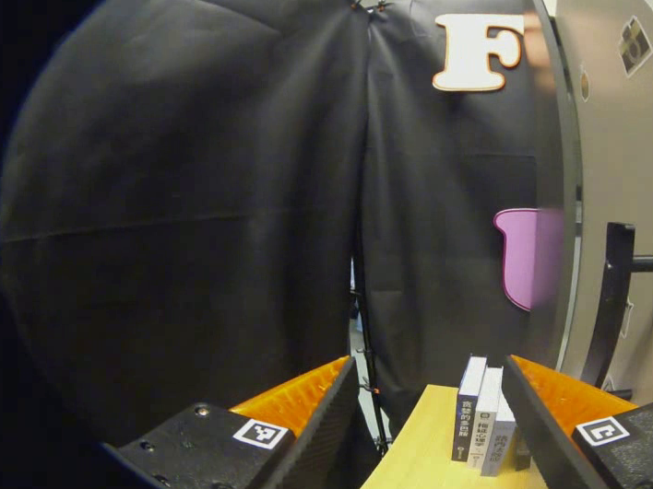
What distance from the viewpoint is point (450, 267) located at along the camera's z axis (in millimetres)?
675

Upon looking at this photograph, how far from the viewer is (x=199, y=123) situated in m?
0.355

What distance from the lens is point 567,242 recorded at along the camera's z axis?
243mm

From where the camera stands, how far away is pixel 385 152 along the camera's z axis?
67.3 centimetres

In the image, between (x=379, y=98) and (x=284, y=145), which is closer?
(x=284, y=145)

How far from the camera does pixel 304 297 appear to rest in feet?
1.819

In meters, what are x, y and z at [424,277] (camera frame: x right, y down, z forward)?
(0.243, 0.097, 0.705)

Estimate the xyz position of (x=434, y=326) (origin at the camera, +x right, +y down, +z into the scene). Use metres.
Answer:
(0.275, 0.253, 0.718)

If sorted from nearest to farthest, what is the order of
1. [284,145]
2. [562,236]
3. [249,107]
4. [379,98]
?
[562,236]
[249,107]
[284,145]
[379,98]

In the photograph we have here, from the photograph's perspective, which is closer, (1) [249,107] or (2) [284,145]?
(1) [249,107]

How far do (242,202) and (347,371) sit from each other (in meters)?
0.355

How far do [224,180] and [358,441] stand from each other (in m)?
0.907

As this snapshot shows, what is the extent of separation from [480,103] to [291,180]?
48.0cm

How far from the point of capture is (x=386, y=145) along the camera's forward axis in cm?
67.3

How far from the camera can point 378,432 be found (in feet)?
2.696

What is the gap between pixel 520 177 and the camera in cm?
54.3

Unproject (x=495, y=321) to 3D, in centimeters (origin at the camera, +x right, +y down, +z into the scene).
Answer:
(41.9, 23.8, 64.3)

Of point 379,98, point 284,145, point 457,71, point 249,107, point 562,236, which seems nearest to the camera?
point 562,236

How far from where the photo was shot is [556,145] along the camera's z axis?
25.9 centimetres

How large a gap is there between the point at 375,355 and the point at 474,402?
40.6 centimetres

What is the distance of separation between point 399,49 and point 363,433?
1329mm

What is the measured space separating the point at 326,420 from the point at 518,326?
2.401ft

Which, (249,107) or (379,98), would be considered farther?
(379,98)
